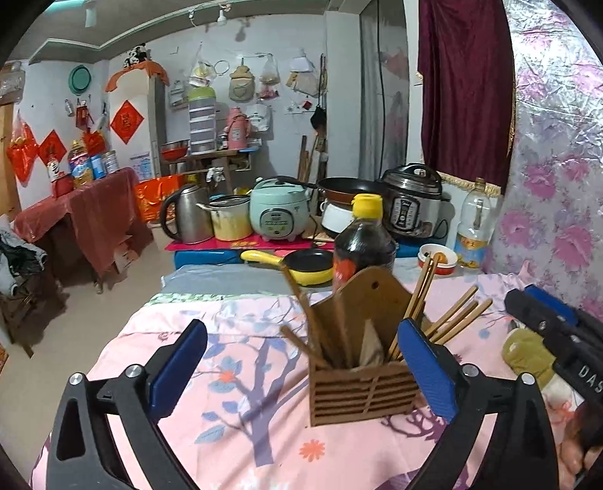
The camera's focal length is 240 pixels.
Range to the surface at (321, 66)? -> 1.75 metres.
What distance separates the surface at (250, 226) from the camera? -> 0.88 metres.
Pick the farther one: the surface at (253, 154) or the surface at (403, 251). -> The surface at (253, 154).
